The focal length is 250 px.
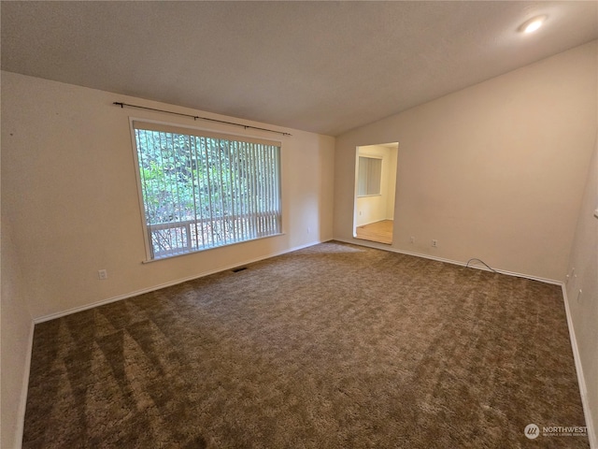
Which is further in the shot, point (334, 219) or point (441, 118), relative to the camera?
point (334, 219)

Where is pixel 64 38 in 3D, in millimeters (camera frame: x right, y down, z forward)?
(-1710, -1349, 1807)

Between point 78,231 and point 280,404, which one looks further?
point 78,231

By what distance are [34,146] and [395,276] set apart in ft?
13.6

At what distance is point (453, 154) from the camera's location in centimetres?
379

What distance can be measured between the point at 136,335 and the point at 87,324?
0.60m

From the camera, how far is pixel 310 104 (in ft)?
11.4

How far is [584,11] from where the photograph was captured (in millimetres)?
2258

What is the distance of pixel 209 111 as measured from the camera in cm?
327

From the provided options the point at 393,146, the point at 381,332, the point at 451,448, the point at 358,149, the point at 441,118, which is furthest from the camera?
the point at 393,146

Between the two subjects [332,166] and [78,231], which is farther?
[332,166]

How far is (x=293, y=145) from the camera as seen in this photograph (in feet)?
14.7

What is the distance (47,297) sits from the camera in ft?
7.85

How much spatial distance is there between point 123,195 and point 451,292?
3934 mm

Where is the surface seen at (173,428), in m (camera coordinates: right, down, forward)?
(-0.68, 1.11, 1.35)

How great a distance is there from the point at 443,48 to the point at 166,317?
12.7 feet

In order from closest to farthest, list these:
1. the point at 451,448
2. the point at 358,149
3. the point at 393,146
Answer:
the point at 451,448 < the point at 358,149 < the point at 393,146

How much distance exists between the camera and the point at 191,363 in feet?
6.02

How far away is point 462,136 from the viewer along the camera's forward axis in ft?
12.1

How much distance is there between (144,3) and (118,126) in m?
1.38

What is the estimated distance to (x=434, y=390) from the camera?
1.59 metres

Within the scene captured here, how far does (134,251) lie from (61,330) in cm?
94

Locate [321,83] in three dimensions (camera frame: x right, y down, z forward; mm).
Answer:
(273, -1676, 2959)
